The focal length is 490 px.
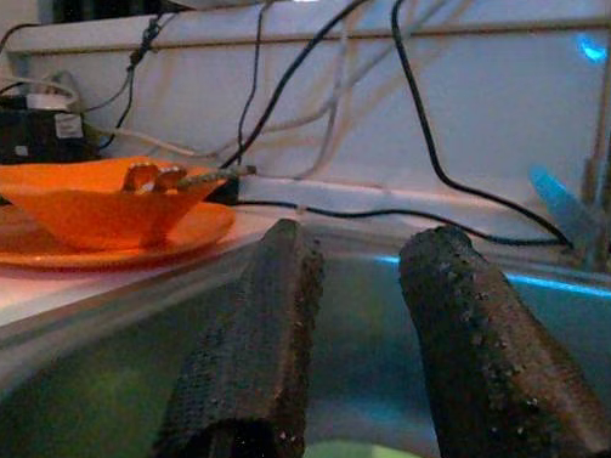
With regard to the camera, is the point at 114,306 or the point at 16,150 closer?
the point at 114,306

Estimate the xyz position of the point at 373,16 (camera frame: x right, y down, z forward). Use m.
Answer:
(0.067, -0.209, 0.467)

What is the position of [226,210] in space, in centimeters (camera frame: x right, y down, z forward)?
(-8.1, -1.9, 50.7)

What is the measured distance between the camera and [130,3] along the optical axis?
0.767 m

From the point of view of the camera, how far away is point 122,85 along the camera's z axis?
0.724 m

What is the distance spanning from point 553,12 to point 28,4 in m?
0.863

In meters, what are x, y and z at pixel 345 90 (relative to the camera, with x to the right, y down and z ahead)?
(0.042, -0.146, 0.507)

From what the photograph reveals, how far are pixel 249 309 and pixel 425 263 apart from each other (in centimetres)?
3.6

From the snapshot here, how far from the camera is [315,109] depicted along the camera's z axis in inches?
21.06

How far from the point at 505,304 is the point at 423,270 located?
2.2 cm

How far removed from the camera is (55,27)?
765 mm

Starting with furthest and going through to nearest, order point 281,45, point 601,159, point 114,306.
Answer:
point 281,45 > point 601,159 > point 114,306

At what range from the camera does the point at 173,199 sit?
38.8 centimetres

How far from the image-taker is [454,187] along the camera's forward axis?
0.418m

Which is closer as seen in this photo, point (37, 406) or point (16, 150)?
point (37, 406)

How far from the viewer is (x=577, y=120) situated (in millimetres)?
408

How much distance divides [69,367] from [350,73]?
0.372 m

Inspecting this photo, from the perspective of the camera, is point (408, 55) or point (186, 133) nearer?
point (408, 55)

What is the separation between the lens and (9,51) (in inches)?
33.08

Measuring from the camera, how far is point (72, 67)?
78.8cm

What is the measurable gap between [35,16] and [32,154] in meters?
0.345

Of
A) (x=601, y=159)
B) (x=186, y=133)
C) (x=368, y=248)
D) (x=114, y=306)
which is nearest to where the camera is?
(x=114, y=306)

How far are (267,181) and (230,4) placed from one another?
21.1cm
